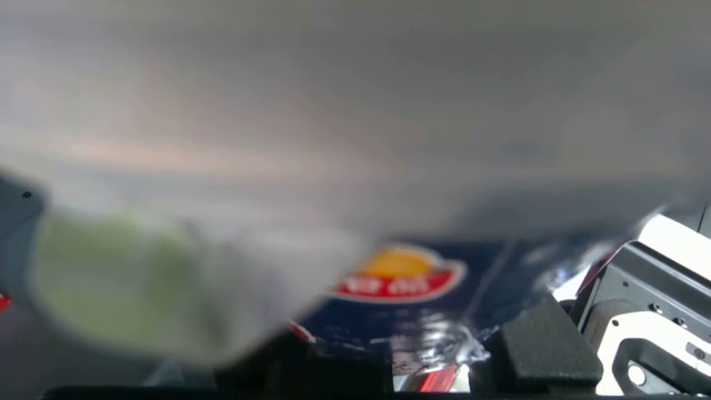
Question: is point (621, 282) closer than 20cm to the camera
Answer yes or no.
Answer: no

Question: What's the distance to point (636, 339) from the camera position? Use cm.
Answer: ~32.3cm

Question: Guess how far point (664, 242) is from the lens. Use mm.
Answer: ~356mm

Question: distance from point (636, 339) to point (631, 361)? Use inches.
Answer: ~0.8in

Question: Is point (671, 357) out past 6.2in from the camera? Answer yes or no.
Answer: yes

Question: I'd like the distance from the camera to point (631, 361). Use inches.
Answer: ~12.6in

